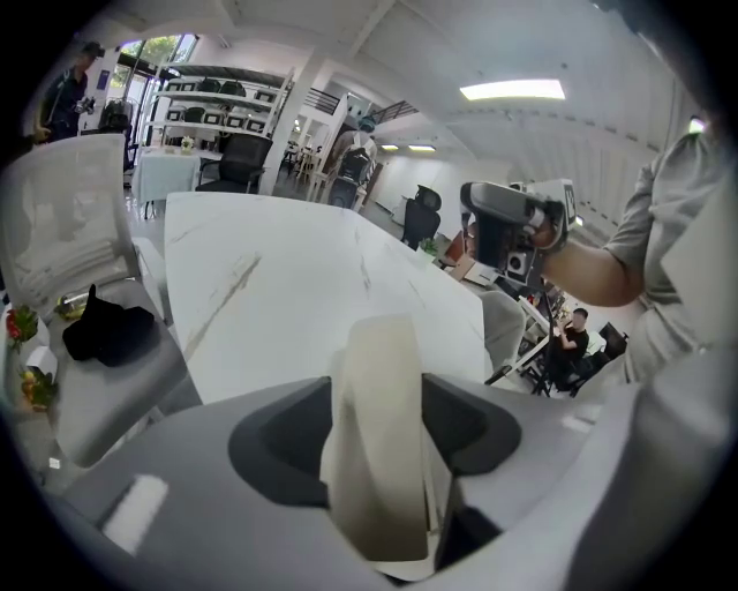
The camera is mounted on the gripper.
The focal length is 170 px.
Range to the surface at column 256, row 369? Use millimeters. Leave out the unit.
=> 119
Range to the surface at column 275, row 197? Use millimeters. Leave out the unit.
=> 463
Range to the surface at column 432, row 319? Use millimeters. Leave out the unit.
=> 320
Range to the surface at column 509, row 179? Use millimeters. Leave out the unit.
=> 2500
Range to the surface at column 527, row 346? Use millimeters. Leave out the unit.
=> 1768
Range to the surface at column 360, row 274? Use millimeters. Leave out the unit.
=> 329
